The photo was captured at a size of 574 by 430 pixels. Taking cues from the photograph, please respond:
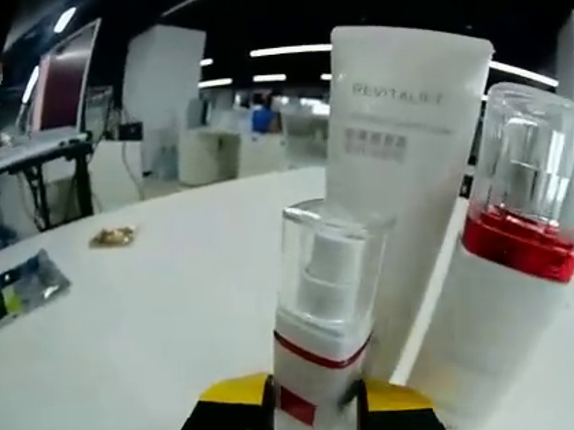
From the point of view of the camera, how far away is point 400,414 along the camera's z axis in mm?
67

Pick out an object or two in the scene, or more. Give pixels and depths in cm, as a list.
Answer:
- small spray bottle [322, 314]: 7.9 cm
- white table [110, 369]: 14.7 cm
- red collar [521, 245]: 5.6 cm
- tall white tube [404, 163]: 8.7 cm

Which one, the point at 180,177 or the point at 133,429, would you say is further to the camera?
the point at 180,177

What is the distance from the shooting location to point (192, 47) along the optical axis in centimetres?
408.1

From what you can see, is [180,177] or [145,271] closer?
[145,271]

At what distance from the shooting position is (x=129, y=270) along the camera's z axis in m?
0.27

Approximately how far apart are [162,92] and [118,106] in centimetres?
76.9

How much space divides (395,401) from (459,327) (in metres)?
0.03

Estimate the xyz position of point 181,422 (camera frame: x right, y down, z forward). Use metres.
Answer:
(-0.062, 0.110, 0.121)

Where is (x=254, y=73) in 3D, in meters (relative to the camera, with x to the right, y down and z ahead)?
(-0.616, -2.461, 4.588)

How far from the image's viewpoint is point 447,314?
75mm

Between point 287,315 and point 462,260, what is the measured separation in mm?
55

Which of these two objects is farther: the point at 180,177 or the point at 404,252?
the point at 180,177

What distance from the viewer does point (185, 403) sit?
13.5 cm

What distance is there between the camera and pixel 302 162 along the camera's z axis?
76.80 inches

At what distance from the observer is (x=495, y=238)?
62 mm

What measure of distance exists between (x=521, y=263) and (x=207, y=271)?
0.27 meters

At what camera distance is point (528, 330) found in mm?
55
